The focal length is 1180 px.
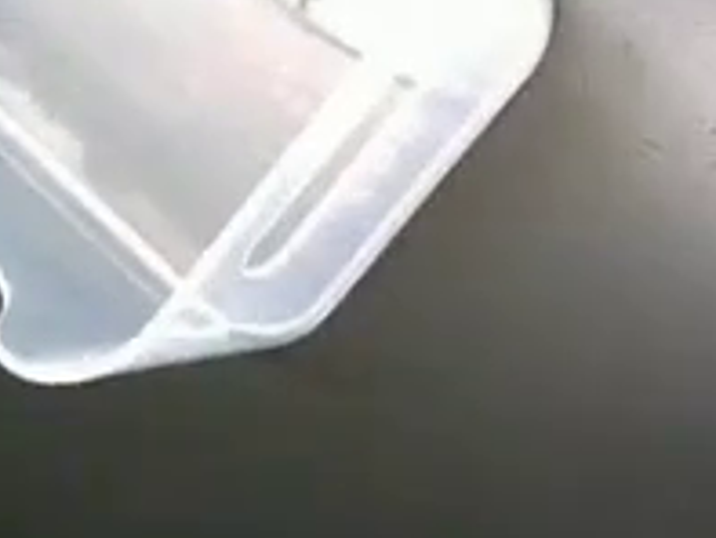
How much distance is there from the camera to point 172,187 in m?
0.32

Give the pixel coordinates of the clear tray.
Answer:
(158, 9)

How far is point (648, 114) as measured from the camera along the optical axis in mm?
281

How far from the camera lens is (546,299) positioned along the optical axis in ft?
0.94

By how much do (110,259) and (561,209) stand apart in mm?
114

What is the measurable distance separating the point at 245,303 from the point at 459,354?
5.5 centimetres

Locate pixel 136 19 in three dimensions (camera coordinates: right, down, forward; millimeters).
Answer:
(-53, -62, 332)

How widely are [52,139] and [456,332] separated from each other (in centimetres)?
11.8

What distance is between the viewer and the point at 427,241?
0.30 meters

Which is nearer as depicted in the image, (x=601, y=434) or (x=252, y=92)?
(x=601, y=434)

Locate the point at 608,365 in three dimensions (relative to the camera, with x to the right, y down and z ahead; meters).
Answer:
(0.060, 0.023, 0.278)

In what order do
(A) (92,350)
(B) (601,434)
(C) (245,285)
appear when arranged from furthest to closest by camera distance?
(C) (245,285)
(B) (601,434)
(A) (92,350)

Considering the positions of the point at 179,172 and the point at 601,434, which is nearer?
the point at 601,434

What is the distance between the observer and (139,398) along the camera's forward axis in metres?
0.32

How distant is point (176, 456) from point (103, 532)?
0.092ft

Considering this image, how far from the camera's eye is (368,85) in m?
0.31

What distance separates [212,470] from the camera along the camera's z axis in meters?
0.31

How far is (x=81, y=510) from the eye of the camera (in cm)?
32.5
